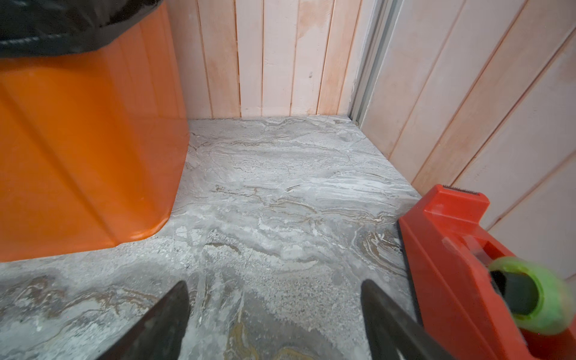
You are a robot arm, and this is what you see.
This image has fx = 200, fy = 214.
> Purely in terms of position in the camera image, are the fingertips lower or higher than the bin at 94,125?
The fingertips are lower in the camera image.
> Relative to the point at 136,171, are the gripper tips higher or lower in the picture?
The gripper tips are lower in the picture.
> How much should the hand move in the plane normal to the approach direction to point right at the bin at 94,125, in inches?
To line the gripper up with the bin at 94,125 in its own frame, it should move 4.6 inches to the left and 2.2 inches up.
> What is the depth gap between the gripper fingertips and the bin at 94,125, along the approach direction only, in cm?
7.5 centimeters ahead.
